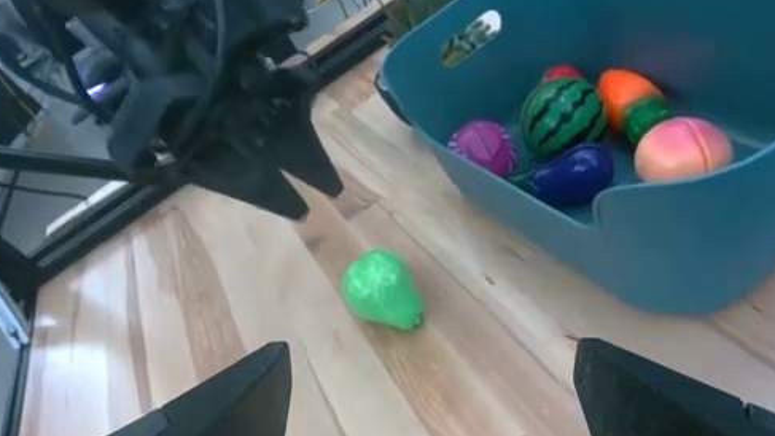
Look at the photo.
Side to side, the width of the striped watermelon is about 2.2 inches.
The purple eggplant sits 13.9 inches from the camera.
